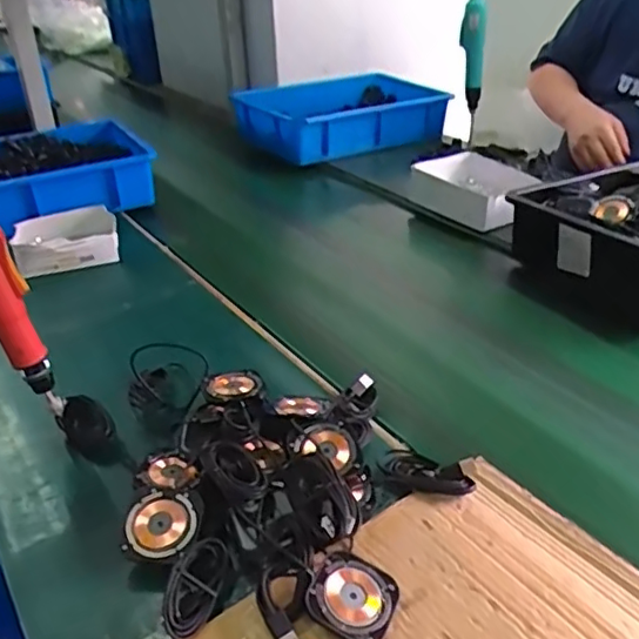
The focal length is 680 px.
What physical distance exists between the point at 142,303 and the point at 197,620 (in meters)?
0.480

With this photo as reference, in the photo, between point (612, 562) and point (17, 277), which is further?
point (17, 277)

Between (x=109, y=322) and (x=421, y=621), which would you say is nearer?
(x=421, y=621)

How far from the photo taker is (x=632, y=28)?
1311 millimetres

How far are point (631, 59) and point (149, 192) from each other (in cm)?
95.2

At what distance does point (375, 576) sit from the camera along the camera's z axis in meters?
0.490

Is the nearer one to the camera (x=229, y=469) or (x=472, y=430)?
(x=229, y=469)

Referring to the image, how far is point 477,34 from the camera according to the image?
126.8 centimetres

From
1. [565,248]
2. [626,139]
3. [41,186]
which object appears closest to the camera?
[565,248]

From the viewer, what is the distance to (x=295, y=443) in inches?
23.40

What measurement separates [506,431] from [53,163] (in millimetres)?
1012

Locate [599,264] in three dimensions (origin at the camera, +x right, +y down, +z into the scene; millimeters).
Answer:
(342, -67, 827)

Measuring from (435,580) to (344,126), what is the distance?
0.996 meters

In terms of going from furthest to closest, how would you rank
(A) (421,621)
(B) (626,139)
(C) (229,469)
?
1. (B) (626,139)
2. (C) (229,469)
3. (A) (421,621)

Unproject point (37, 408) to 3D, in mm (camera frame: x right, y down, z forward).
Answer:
(-293, 92, 703)

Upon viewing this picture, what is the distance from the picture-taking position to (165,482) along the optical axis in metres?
0.573

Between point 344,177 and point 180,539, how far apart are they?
3.132 ft

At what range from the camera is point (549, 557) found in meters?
0.516

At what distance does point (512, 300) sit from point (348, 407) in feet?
1.439

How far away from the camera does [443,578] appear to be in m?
0.502

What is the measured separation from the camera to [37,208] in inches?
41.60

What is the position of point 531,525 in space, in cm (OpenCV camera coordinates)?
(17.0, 16.6, 54.4)

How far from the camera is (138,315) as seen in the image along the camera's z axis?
869mm
